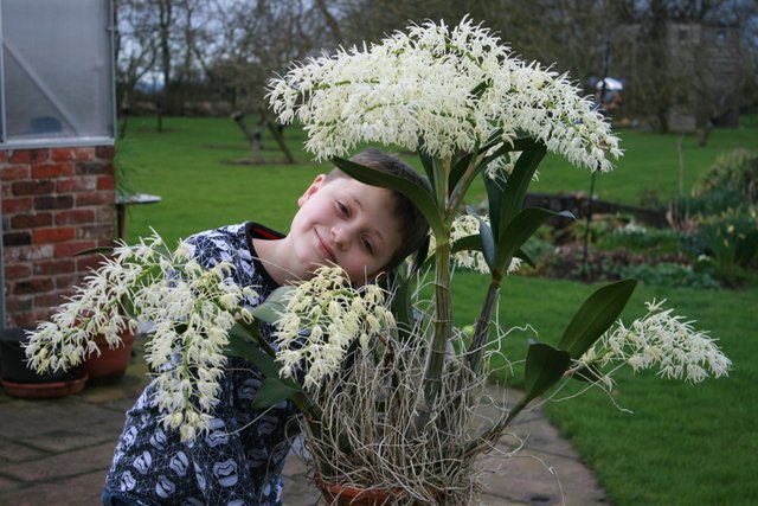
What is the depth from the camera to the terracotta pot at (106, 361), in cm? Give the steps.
Opposite edges: (125, 330), (101, 384)
Physical size across the view ≈ 29.1 cm
Size in pixels = √((125 − 101)² + (384 − 330)²) = 59 px
Focal length ≈ 1050 px
Distance = focal length × physical size ÷ size in pixels = 1050 × 29.1 ÷ 59 = 517.9 cm
